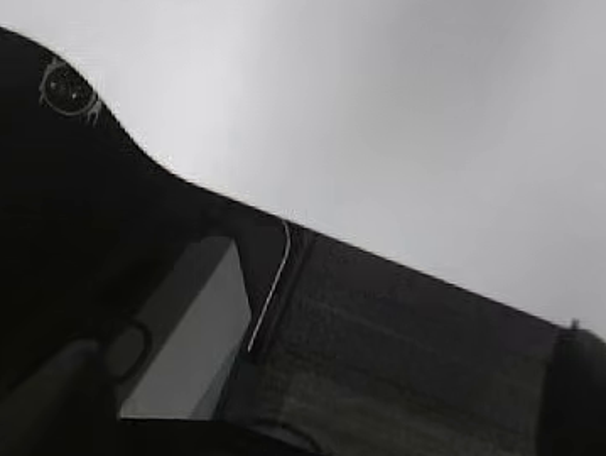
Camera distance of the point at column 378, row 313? 1.050m
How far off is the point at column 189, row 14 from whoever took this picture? 0.260m
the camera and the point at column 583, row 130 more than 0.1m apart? yes
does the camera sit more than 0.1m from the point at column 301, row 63 yes
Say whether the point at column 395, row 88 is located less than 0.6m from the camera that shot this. yes
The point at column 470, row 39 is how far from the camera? 0.255m
